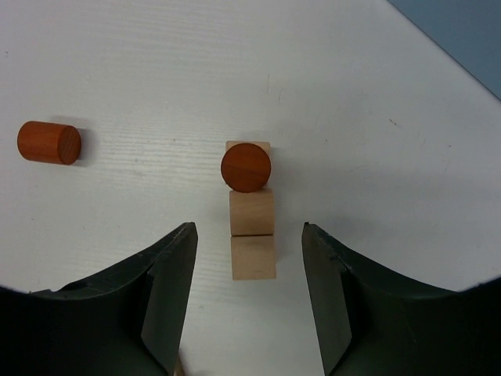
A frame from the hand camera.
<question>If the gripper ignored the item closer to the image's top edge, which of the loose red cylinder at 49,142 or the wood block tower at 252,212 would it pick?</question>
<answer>The wood block tower</answer>
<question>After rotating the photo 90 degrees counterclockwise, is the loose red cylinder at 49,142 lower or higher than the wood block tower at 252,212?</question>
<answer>Lower</answer>
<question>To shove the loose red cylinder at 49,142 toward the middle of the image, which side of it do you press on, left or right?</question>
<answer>Left</answer>
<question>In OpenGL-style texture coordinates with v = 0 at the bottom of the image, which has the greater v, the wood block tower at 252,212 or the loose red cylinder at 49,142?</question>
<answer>The loose red cylinder</answer>
